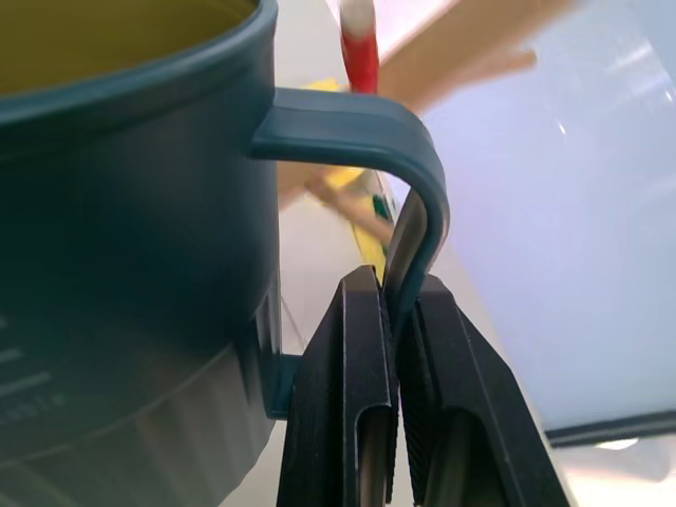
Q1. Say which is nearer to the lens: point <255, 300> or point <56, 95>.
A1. Point <56, 95>

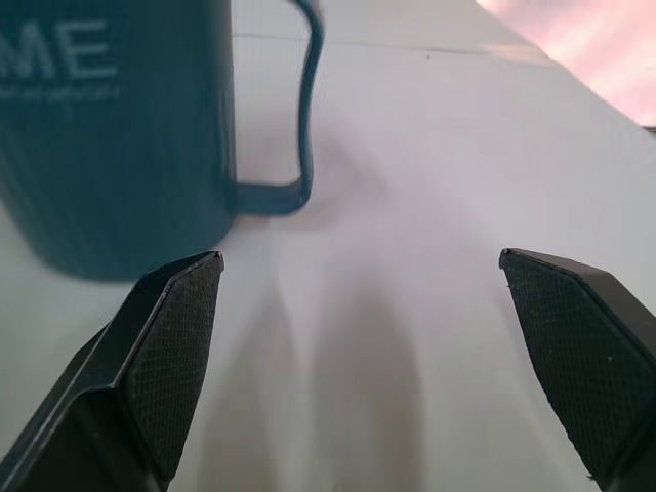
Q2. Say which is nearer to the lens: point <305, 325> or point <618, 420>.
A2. Point <618, 420>

